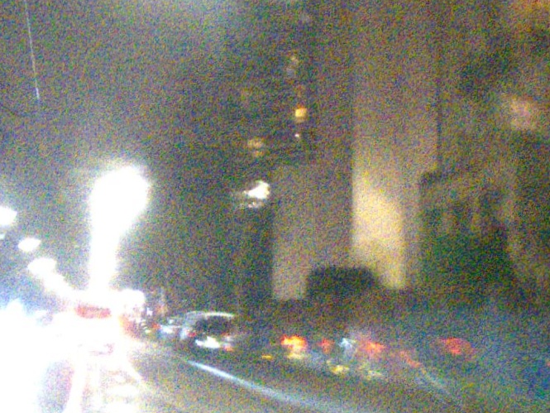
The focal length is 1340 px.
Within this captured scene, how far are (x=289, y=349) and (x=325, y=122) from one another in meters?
35.7

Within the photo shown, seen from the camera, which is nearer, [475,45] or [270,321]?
[270,321]

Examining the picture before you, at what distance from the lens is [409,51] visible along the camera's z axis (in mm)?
55401

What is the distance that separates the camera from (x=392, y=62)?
62999 mm

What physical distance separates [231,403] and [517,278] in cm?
833

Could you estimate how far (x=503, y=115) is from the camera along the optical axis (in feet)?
131

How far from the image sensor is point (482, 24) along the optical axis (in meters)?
42.7

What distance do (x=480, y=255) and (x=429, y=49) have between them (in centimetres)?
2699

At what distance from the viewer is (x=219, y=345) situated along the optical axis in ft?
171

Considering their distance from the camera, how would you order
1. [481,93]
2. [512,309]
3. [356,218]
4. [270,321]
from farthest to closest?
[356,218], [481,93], [270,321], [512,309]

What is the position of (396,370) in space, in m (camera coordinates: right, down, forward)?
(2.46, 3.20, 27.73)

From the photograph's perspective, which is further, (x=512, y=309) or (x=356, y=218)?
(x=356, y=218)

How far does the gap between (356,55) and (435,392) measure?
4090 cm

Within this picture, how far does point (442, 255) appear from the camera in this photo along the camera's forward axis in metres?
29.4

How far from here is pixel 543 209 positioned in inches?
1320

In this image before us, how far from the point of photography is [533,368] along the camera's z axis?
19.3 m

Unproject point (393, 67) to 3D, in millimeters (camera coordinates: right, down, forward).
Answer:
(5294, -6016, 63030)

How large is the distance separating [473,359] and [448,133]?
2495 centimetres

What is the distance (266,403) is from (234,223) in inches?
1671

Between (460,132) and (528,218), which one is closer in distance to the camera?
(528,218)

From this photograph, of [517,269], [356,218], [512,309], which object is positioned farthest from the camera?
[356,218]

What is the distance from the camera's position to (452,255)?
29211 millimetres

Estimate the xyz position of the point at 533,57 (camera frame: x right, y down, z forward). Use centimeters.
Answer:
(683, -375, 3740)
